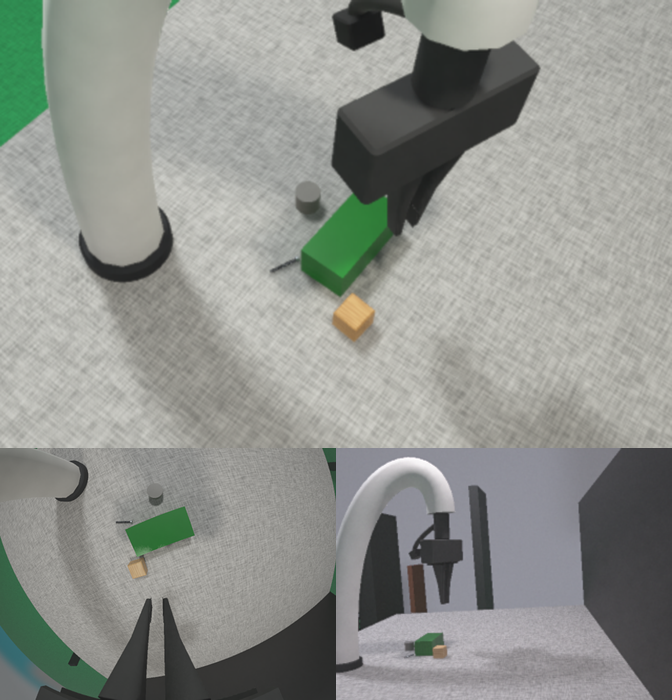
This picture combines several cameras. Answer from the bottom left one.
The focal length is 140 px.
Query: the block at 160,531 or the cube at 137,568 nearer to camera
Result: The block.
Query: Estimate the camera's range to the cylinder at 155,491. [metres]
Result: Roughly 0.200 metres.
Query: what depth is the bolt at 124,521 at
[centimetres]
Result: Roughly 23.6 centimetres.
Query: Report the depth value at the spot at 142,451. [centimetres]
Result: Roughly 18.5 centimetres.
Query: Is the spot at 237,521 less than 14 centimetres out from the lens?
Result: No.
